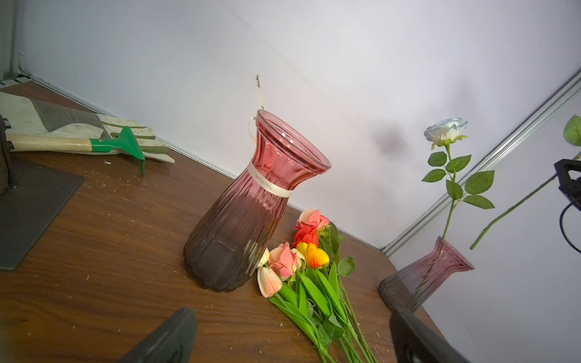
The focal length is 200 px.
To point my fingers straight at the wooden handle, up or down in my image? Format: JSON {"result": "up"}
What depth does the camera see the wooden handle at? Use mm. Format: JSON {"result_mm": 286}
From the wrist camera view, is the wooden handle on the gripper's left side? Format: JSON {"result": true}
